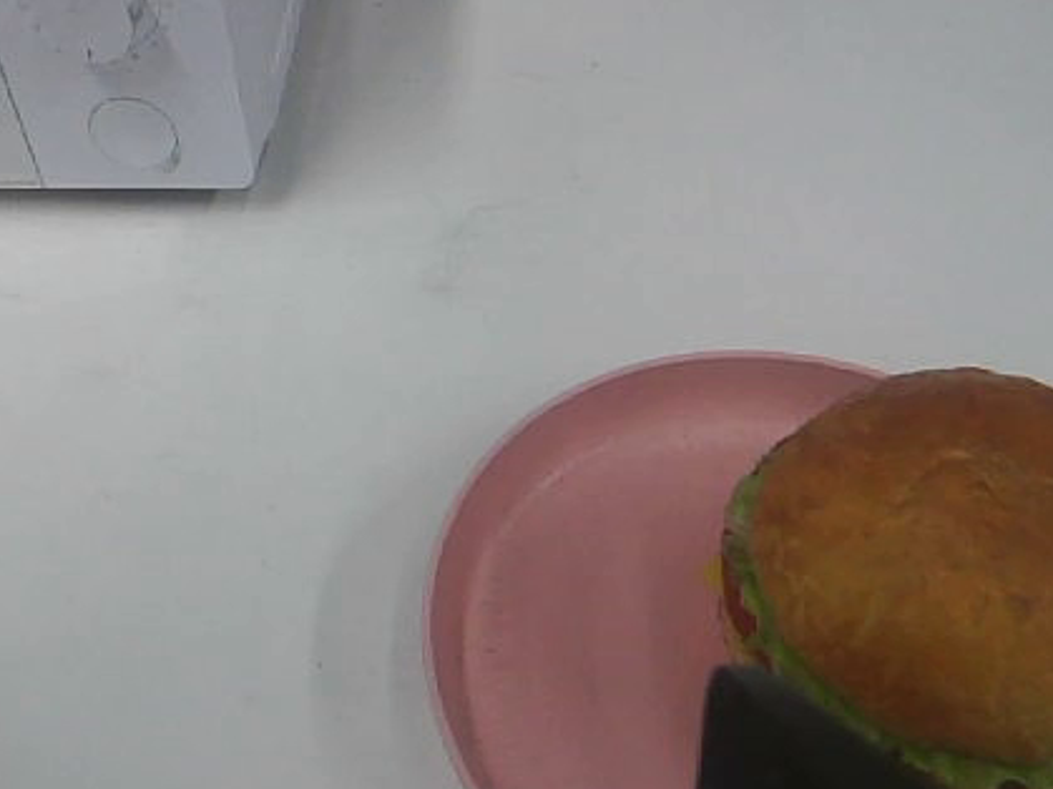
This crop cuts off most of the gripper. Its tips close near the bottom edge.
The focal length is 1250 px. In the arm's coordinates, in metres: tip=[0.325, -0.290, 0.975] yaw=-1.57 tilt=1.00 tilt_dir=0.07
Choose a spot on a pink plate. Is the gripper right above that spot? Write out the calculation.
Pink plate: pixel (556, 629)
Where the gripper would land: below the image
Gap right in the image ≈ 0.050 m
Gap up in the image ≈ 0.136 m
Image right, in the arm's axes = (cos(yaw), sin(yaw)) = (cos(-1.57), sin(-1.57)) = (0.001, -1.000)
Image up, in the arm's axes = (-sin(yaw), cos(yaw)) = (1.000, 0.001)
Move = gap right · image right + gap up · image up = 0.050 · (0.001, -1.000) + 0.136 · (1.000, 0.001) = (0.136, -0.050) m
Target = tip + move = (0.325, -0.290) + (0.136, -0.050) = (0.461, -0.340) m
Distance to move = √(0.136² + (-0.050)²) = 0.145 m
Lined up (within 0.02 m)? 0.145 ≥ 0.02, so no
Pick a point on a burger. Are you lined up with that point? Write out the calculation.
Burger: pixel (943, 574)
Where the gripper would land: below the image
Gap right in the image ≈ 0.124 m
Gap up in the image ≈ 0.094 m
Image right, in the arm's axes = (cos(yaw), sin(yaw)) = (cos(-1.57), sin(-1.57)) = (0.001, -1.000)
Image up, in the arm's axes = (-sin(yaw), cos(yaw)) = (1.000, 0.001)
Move = gap right · image right + gap up · image up = 0.124 · (0.001, -1.000) + 0.094 · (1.000, 0.001) = (0.094, -0.124) m
Target = tip + move = (0.325, -0.290) + (0.094, -0.124) = (0.419, -0.414) m
Distance to move = √(0.094² + (-0.124)²) = 0.156 m
Lined up (within 0.02 m)? 0.156 ≥ 0.02, so no
